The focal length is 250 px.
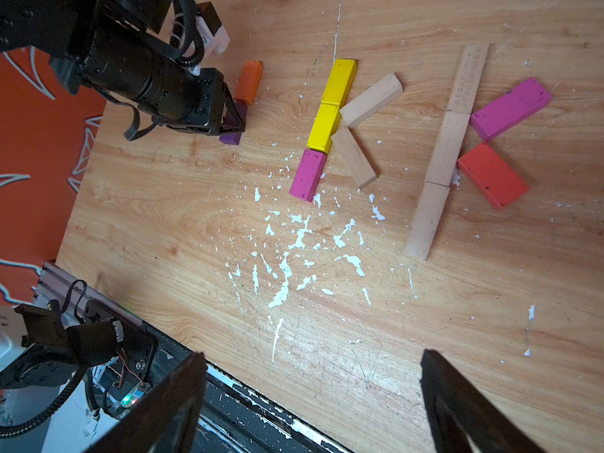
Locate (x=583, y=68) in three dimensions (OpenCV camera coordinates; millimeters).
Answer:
(275, -144, 231)

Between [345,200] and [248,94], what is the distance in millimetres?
228

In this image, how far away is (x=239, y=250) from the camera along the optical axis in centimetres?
37.5

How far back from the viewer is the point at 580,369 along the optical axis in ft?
0.67

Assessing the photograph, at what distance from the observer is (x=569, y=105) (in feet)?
0.76

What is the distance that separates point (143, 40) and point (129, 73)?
3.9 cm

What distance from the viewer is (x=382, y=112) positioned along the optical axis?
31.2 centimetres

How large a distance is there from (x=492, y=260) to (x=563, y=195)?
0.08 metres

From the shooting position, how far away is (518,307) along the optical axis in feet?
0.74

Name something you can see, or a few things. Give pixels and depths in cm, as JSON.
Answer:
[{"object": "plain wood stem", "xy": [447, 149], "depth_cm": 26.0}]

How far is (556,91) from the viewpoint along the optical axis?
0.24 m

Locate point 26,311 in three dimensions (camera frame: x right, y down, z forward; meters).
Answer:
(-0.354, 0.102, 0.347)

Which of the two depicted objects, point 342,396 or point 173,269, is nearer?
point 342,396

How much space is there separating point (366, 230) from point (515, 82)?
0.21 metres

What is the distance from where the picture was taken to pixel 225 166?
41.3 centimetres

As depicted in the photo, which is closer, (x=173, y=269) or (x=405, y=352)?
(x=405, y=352)

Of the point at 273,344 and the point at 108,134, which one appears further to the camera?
the point at 108,134

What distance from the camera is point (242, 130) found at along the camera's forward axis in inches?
15.96
